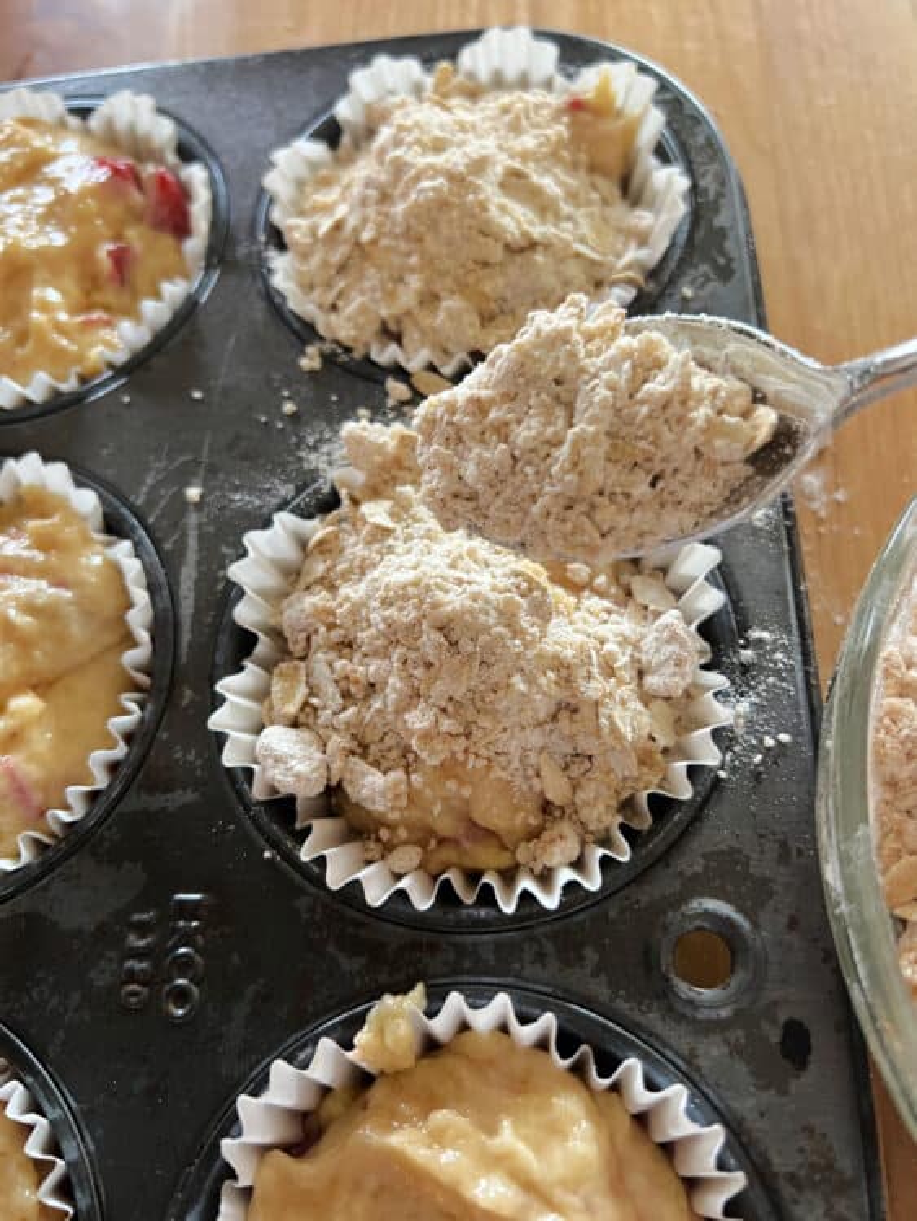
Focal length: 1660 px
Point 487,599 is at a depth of 0.21 m.
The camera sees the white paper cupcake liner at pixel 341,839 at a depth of 0.22 m.
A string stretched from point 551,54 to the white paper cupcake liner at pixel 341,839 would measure 0.13 m.
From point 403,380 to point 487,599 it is 0.05 m.
